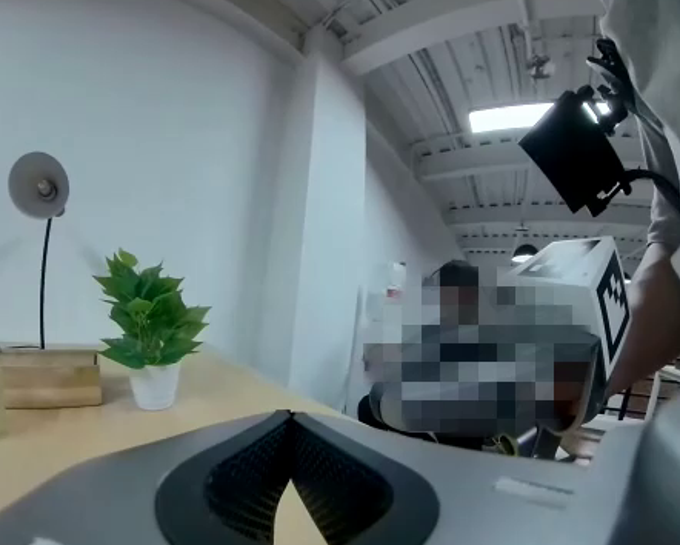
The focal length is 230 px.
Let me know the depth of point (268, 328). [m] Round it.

1.07

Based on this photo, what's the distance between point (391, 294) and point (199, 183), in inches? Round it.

51

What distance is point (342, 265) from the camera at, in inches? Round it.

50

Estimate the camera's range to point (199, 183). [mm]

852

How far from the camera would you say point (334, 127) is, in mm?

1259

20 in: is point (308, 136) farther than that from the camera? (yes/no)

Yes

